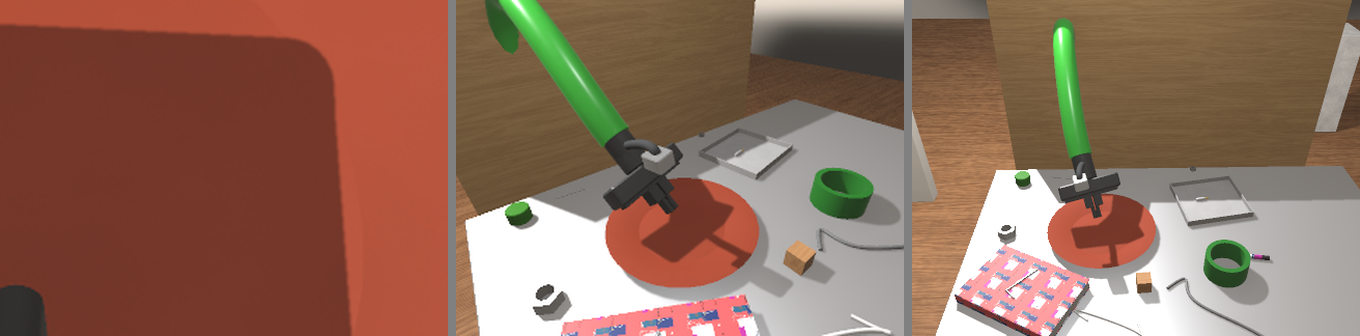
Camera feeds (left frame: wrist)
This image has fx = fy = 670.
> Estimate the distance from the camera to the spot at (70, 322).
14.1 cm
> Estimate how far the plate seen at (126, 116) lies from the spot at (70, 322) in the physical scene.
4.7 cm
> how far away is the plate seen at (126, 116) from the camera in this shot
14.6 cm
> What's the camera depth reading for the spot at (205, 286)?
14.3 cm
